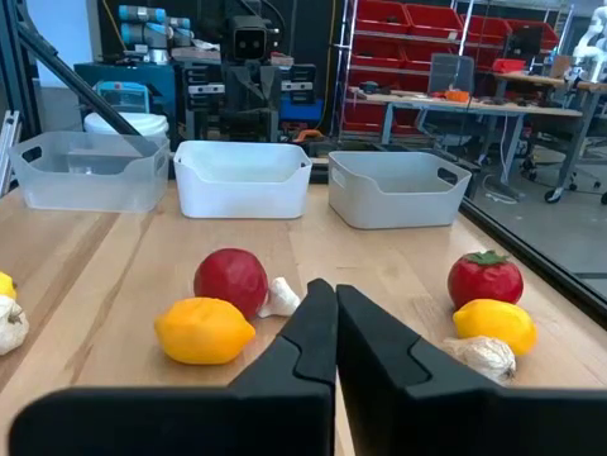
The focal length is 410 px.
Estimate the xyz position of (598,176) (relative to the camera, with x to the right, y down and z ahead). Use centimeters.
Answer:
(279.3, -48.5, 388.2)

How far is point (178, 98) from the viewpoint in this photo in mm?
2617

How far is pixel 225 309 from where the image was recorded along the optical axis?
32.3 centimetres

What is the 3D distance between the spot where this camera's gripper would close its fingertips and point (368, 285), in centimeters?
35.7

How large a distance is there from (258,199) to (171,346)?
0.300 meters

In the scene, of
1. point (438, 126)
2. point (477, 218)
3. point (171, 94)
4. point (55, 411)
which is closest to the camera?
point (55, 411)

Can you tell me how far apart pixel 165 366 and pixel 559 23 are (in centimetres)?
517.5

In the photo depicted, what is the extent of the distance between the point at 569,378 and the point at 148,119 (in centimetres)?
243.9

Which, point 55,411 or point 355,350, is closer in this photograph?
point 55,411

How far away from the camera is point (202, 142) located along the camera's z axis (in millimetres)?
654

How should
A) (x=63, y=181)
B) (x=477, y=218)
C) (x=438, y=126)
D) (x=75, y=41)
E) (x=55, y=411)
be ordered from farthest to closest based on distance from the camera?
(x=438, y=126) → (x=75, y=41) → (x=477, y=218) → (x=63, y=181) → (x=55, y=411)

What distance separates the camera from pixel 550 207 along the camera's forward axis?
11.133 feet

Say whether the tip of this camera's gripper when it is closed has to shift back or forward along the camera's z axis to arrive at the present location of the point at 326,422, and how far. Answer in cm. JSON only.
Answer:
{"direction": "back", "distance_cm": 7.4}

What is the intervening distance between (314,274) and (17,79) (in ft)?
1.798

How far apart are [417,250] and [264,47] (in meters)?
0.343

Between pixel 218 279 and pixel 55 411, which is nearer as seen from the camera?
pixel 55 411

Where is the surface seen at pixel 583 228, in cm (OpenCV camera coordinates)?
(205.4, 0.5, 300.9)

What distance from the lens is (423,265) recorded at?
514mm

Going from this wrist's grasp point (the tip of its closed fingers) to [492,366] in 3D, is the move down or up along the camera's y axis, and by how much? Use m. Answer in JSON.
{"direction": "down", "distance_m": 0.083}

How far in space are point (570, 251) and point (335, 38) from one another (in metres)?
2.891

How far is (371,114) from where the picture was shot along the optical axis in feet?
13.136

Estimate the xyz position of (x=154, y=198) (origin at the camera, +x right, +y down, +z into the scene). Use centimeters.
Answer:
(-22.0, -4.4, 60.2)

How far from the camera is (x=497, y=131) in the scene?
3807 millimetres

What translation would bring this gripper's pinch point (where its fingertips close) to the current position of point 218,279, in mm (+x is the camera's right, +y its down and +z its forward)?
(-84, 26, 250)

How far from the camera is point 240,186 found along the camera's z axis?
564 mm

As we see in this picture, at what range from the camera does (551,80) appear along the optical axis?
11.179ft

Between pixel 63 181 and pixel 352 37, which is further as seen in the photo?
pixel 352 37
